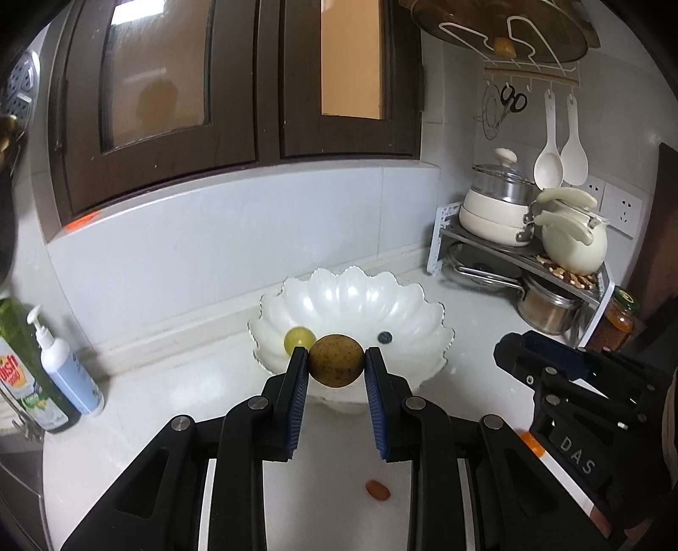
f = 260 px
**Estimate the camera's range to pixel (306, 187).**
0.39 meters

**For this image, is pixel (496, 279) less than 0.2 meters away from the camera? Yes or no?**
No

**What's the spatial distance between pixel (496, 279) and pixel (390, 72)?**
0.50 meters

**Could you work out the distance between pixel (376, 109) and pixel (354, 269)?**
0.36 meters

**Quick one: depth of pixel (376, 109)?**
0.47 meters

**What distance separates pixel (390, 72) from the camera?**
0.42 meters

